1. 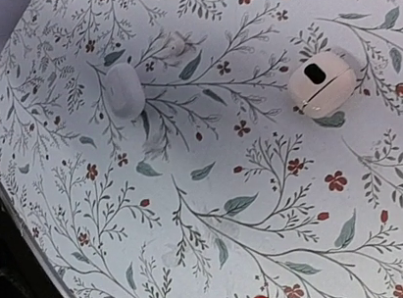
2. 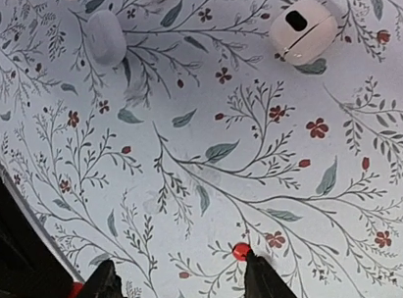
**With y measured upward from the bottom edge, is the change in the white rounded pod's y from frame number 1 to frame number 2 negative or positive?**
positive

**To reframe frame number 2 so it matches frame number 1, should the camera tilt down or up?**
up

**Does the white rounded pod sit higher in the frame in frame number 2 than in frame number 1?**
yes

